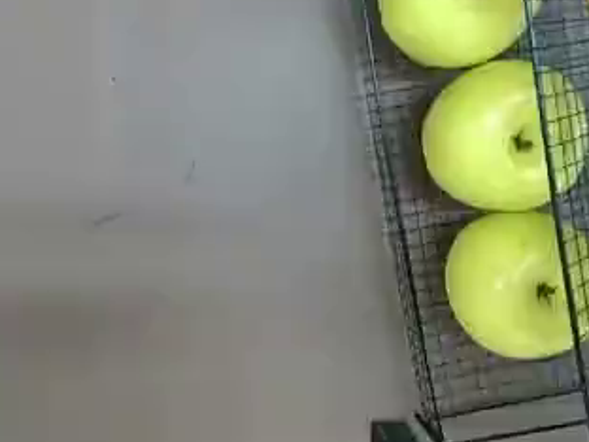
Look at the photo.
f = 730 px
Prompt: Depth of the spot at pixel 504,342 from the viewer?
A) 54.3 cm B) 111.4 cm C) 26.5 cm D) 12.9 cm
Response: A

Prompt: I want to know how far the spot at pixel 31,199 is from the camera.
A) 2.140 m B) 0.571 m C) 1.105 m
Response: B

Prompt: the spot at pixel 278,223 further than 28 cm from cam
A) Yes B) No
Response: A

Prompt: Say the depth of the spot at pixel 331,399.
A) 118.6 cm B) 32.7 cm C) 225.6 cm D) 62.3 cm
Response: D

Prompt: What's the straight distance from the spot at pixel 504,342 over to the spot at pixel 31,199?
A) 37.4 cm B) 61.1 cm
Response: A

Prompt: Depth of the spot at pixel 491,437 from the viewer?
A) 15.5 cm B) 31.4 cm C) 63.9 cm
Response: C

